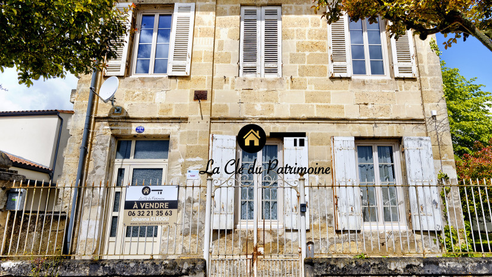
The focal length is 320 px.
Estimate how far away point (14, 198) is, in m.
4.281
